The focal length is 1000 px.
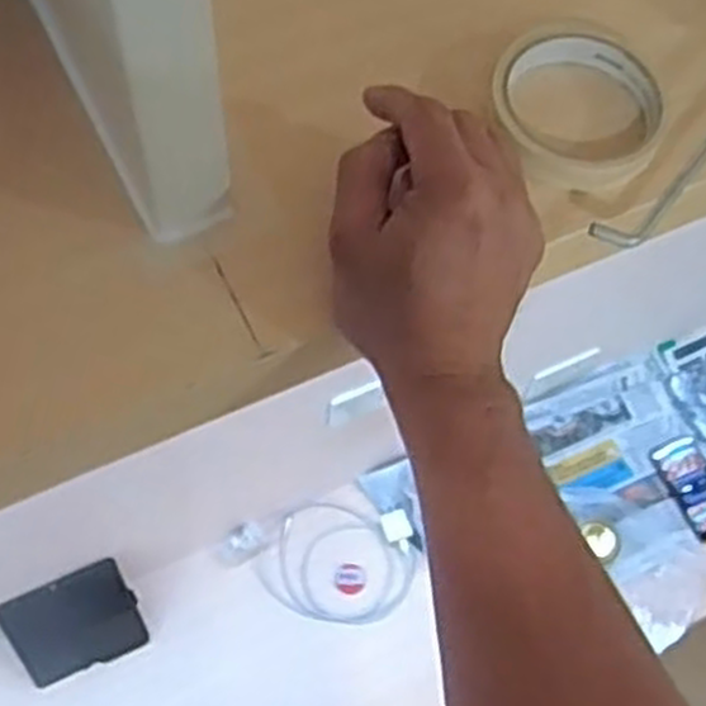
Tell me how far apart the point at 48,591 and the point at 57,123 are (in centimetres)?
95.4

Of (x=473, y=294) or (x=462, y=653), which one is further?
(x=473, y=294)

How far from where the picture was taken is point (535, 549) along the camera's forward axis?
15.49 inches

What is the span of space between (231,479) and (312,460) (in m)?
0.121

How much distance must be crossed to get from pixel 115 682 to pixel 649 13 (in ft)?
3.699

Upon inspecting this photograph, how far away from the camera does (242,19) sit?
53.3cm

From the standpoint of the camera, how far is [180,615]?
139.5 cm

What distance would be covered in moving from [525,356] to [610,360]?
0.146 metres

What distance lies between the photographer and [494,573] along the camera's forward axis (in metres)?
0.391

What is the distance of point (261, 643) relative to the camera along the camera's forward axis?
1404mm

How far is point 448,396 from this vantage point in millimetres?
425

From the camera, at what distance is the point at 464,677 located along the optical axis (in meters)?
0.388

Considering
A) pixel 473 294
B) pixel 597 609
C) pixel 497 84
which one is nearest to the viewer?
pixel 597 609

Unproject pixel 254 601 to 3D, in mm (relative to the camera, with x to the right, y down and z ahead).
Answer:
(-142, 358, 1421)

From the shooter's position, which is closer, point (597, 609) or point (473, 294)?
point (597, 609)

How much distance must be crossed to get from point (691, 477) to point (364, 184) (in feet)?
3.873

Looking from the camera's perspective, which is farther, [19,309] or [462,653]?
[19,309]

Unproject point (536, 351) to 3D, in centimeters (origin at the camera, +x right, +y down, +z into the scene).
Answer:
(27.0, 0.1, 148.7)

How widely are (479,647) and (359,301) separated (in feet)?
0.507

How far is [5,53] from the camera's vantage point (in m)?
0.527

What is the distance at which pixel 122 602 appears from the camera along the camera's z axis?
135.9cm

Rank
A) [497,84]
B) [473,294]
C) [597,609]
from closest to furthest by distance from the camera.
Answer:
[597,609] → [473,294] → [497,84]

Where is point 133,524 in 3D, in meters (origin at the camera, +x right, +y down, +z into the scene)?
(-0.304, 0.239, 1.376)
